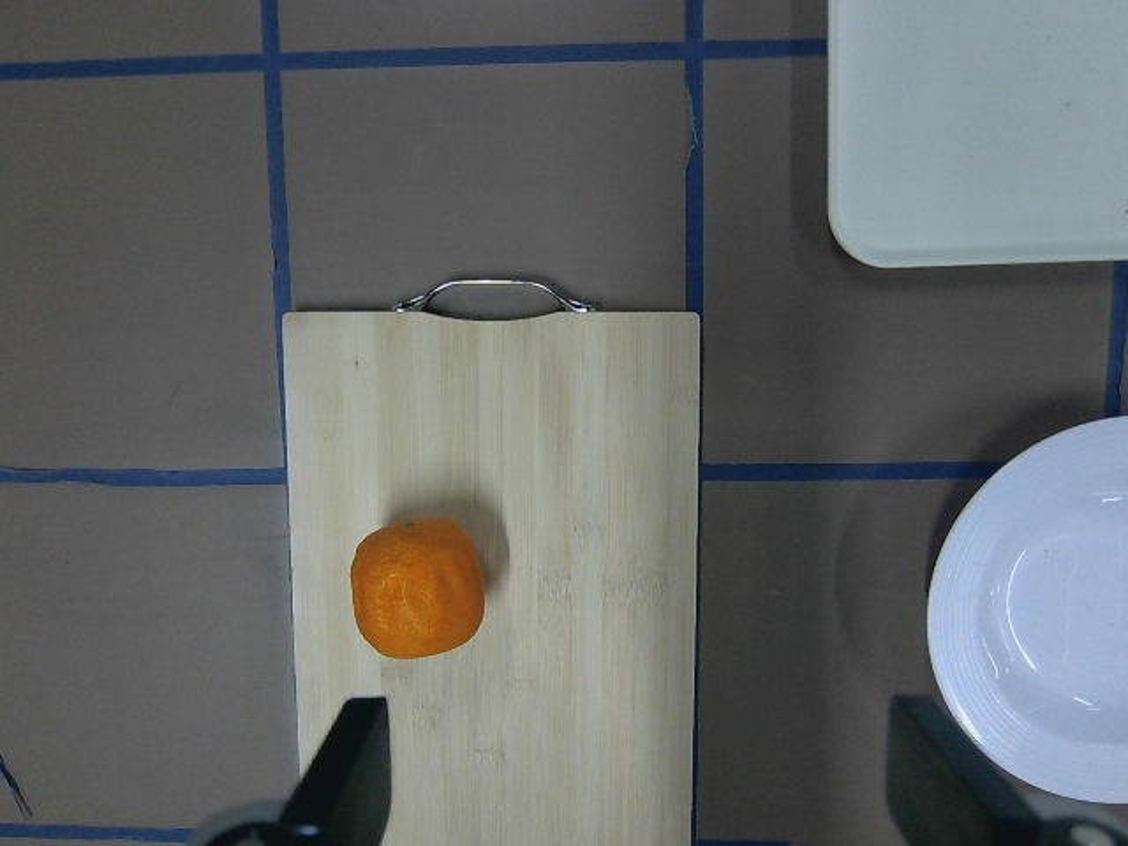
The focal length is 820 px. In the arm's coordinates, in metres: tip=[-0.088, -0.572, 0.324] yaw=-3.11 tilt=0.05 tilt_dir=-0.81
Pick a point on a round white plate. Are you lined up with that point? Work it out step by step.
Round white plate: pixel (1028, 598)
Where the gripper would land: (614, 483)
Gap right in the picture ≈ 0.238 m
Gap up in the picture ≈ -0.072 m
Picture right, in the arm's axes = (cos(yaw), sin(yaw)) = (cos(-3.11), sin(-3.11)) = (-1.000, -0.032)
Picture up, in the arm's axes = (-sin(yaw), cos(yaw)) = (0.032, -1.000)
Move = gap right × picture right + gap up × picture up = 0.238 × (-1.000, -0.032) + (-0.072) × (0.032, -1.000) = (-0.240, 0.064) m
New position = tip + move = (-0.088, -0.572) + (-0.240, 0.064) = (-0.328, -0.508) m
Length of the move = √((-0.240)² + 0.064²) = 0.248 m
Lined up (within 0.02 m)? 0.248 ≥ 0.02, so no
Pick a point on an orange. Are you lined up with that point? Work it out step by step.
Orange: pixel (416, 571)
Where the gripper would land: (614, 483)
Gap right in the picture ≈ -0.102 m
Gap up in the picture ≈ -0.034 m
Picture right, in the arm's axes = (cos(yaw), sin(yaw)) = (cos(-3.11), sin(-3.11)) = (-1.000, -0.032)
Picture up, in the arm's axes = (-sin(yaw), cos(yaw)) = (0.032, -1.000)
Move = gap right × picture right + gap up × picture up = -0.102 × (-1.000, -0.032) + (-0.034) × (0.032, -1.000) = (0.101, 0.037) m
New position = tip + move = (-0.088, -0.572) + (0.101, 0.037) = (0.013, -0.535) m
Length of the move = √(0.101² + 0.037²) = 0.108 m
Lined up (within 0.02 m)? 0.108 ≥ 0.02, so no
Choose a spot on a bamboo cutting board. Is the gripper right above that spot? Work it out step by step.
Bamboo cutting board: pixel (538, 430)
Where the gripper would land: (614, 483)
Gap right in the picture ≈ -0.043 m
Gap up in the picture ≈ 0.032 m
Picture right, in the arm's axes = (cos(yaw), sin(yaw)) = (cos(-3.11), sin(-3.11)) = (-1.000, -0.032)
Picture up, in the arm's axes = (-sin(yaw), cos(yaw)) = (0.032, -1.000)
Move = gap right × picture right + gap up × picture up = -0.043 × (-1.000, -0.032) + 0.032 × (0.032, -1.000) = (0.044, -0.031) m
New position = tip + move = (-0.088, -0.572) + (0.044, -0.031) = (-0.044, -0.603) m
Length of the move = √(0.044² + (-0.031)²) = 0.054 m
Lined up (within 0.02 m)? 0.054 ≥ 0.02, so no
